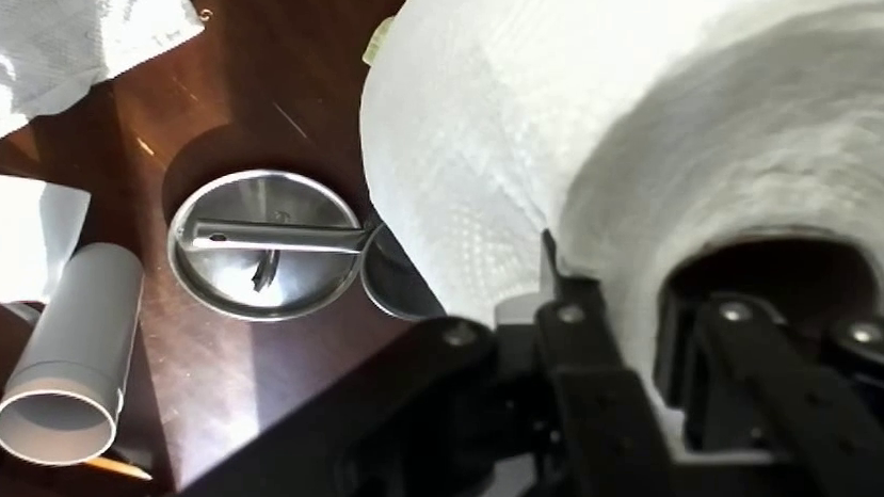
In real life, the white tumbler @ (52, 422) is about 20.3 cm long.
